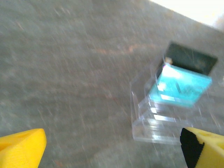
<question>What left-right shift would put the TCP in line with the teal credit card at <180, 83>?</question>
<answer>0.100m right</answer>
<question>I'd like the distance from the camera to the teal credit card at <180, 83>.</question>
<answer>Roughly 0.200m</answer>
